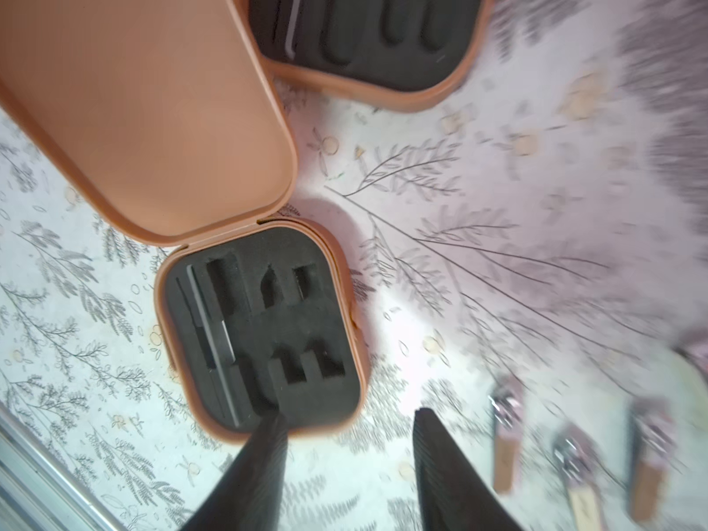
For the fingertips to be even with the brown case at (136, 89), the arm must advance 2.5 inches.
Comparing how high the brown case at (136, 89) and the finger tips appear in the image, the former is higher.
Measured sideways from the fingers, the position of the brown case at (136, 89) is 3.1 inches to the left.
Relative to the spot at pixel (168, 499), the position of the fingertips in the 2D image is higher.
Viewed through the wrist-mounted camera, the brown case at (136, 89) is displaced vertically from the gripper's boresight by 3.6 inches up.
